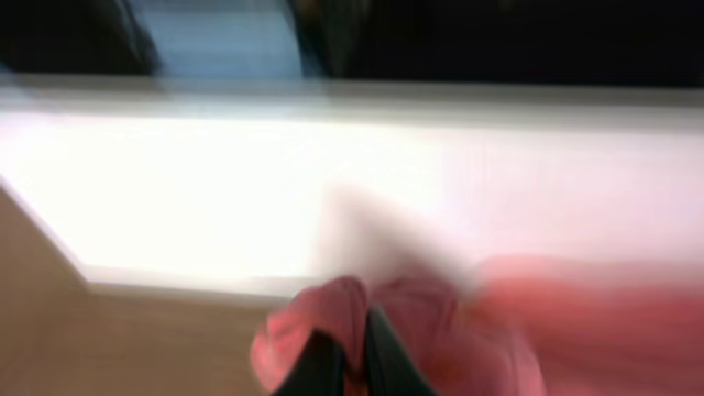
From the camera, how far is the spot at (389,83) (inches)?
16.9 in

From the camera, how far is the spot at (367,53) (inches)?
16.3 in

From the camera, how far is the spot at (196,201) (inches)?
22.1 in

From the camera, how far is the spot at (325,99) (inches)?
16.6 in

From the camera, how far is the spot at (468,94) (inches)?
16.5 in

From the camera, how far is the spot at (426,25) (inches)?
15.3 in

